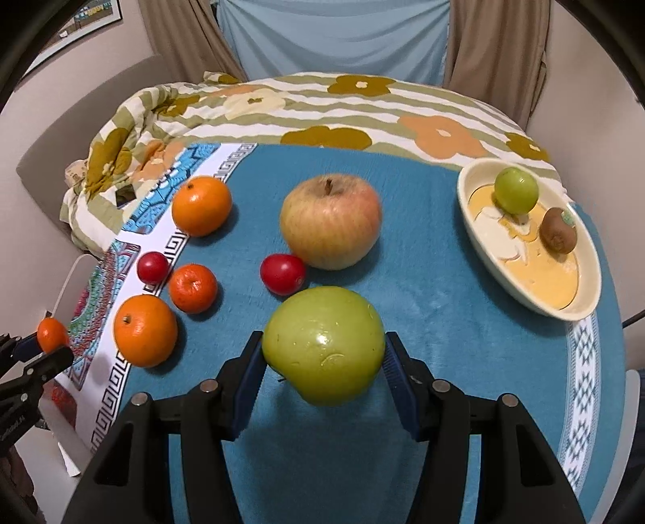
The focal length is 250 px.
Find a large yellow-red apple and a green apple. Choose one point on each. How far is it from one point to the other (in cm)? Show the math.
Large yellow-red apple: at (330, 221), depth ≈ 14.6 cm
Green apple: at (325, 344), depth ≈ 8.9 cm
Offset in the image plane ≈ 5.8 cm
Depth offset = 14.6 − 8.9 = 5.7 cm
Distance = √(offset in the image plane² + depth offset²) = √(5.8² + 5.7²) = 8.1 cm
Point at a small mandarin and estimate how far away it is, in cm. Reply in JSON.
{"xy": [192, 288], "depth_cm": 16.4}
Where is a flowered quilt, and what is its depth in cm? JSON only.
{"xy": [322, 109], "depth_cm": 72.7}
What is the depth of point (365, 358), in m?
0.091
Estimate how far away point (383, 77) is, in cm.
82.7
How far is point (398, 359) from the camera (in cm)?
8.8
